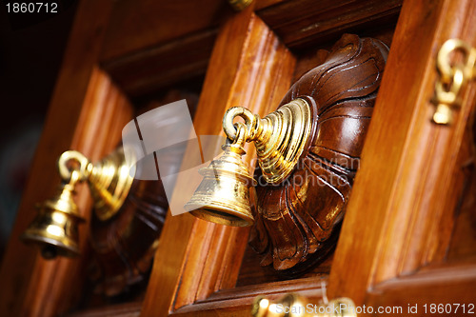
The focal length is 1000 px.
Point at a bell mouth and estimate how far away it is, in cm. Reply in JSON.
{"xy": [224, 216], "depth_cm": 58.0}
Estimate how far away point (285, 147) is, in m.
0.598
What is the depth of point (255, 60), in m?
0.675
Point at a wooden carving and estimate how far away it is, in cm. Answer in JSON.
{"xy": [325, 158], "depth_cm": 58.3}
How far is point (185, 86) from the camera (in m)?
0.784
